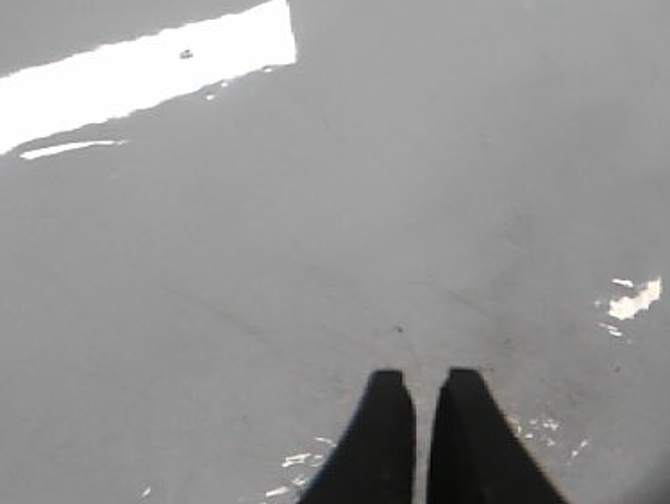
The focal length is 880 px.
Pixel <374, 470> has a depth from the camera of 0.087 meters.
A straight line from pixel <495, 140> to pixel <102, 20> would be 0.158 meters long.
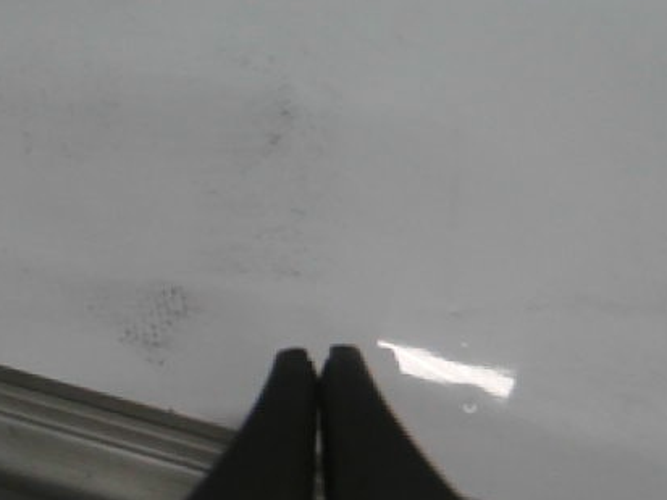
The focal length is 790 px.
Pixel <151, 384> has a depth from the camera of 0.157 meters.
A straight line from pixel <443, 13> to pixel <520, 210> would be 0.043 meters long.
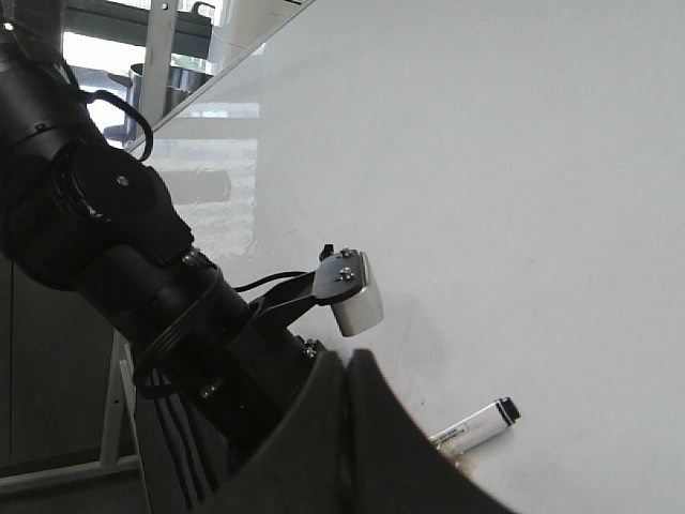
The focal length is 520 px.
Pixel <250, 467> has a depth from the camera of 0.071 meters.
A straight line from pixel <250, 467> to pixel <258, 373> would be 0.200 meters long.
